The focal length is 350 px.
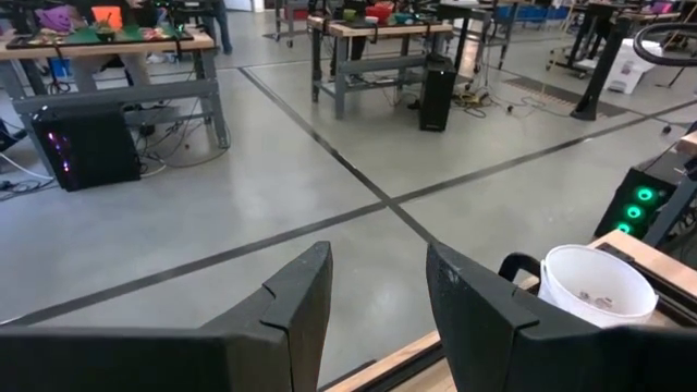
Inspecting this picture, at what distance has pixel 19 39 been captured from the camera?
210.8 centimetres

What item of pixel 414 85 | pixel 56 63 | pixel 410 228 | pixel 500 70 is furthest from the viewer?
pixel 500 70

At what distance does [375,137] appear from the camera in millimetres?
3262

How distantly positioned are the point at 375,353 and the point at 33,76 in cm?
276.3

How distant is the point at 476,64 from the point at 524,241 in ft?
10.939

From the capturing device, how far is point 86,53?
84.52 inches

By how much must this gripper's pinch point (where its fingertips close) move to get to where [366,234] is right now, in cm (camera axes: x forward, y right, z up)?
(200.3, 8.4, -19.5)

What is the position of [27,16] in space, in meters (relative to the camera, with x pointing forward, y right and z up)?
(2.266, -2.091, 1.178)

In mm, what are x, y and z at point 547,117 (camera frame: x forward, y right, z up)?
(3832, 2153, 896)

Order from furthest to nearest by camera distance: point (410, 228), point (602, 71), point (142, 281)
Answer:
1. point (602, 71)
2. point (410, 228)
3. point (142, 281)

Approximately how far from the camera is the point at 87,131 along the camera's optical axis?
2.234m

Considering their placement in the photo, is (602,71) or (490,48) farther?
(490,48)

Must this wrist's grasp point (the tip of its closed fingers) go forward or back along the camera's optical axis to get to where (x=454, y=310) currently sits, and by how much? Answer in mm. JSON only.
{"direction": "back", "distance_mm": 26}

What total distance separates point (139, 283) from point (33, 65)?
5.767ft

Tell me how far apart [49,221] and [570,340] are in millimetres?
2745

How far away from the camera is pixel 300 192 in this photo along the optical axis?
2.471 m

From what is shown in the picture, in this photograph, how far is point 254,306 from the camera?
2.61 inches

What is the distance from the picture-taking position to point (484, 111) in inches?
153.56

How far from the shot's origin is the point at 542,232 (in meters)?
2.193

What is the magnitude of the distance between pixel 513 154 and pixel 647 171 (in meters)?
1.320

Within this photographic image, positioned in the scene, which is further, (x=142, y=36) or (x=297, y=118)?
(x=297, y=118)

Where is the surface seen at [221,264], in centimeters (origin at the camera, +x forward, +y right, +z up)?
(186.8, -68.5, -34.7)

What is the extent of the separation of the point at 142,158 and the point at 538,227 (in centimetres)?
292.1

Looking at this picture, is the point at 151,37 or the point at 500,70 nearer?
the point at 151,37

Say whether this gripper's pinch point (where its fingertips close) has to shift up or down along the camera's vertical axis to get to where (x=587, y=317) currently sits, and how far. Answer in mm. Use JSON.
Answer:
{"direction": "down", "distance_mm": 151}

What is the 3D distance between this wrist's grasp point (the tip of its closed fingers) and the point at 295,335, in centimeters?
5.2

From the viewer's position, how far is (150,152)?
281.4cm
